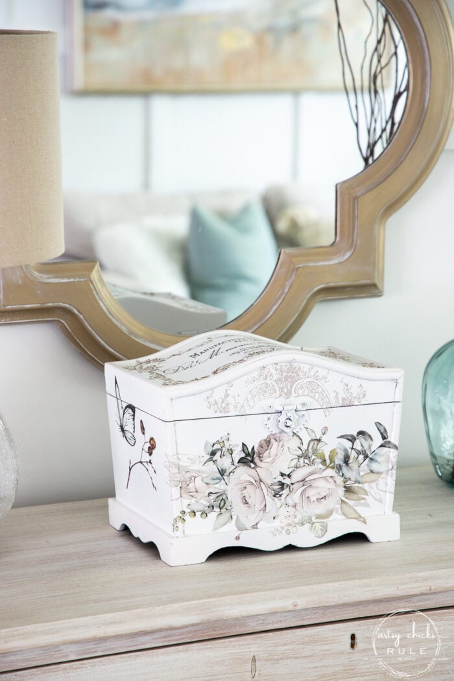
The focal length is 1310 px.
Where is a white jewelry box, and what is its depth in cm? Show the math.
Pixel: (252, 445)
Edge pixels: (111, 445), (395, 445)
Size in the image = 395 − 111 = 284 px
True size ≈ 28.8 cm
Depth = focal length × true size / size in the image = 1310 × 28.8 / 284 = 132.8 cm
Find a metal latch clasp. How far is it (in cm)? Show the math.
Pixel: (286, 417)
Edge pixels: (264, 419), (307, 414)
Size in the image = √((307 − 264)² + (419 − 414)²) = 43 px
True size ≈ 4.3 cm
Depth = focal length × true size / size in the image = 1310 × 4.3 / 43 = 131.0 cm
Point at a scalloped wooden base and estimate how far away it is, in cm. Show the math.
Pixel: (244, 537)
Edge pixels: (117, 529), (399, 533)
Size in the image = √((399 − 117)² + (533 − 529)²) = 282 px
True size ≈ 28.7 cm
Depth = focal length × true size / size in the image = 1310 × 28.7 / 282 = 133.3 cm
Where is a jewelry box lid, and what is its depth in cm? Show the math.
Pixel: (248, 377)
Edge pixels: (107, 379), (401, 377)
Size in the image = √((401 − 107)² + (379 − 377)²) = 294 px
True size ≈ 29.7 cm
Depth = focal length × true size / size in the image = 1310 × 29.7 / 294 = 132.3 cm
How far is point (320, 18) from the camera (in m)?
1.506
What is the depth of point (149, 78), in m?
1.454
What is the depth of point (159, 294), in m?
1.496
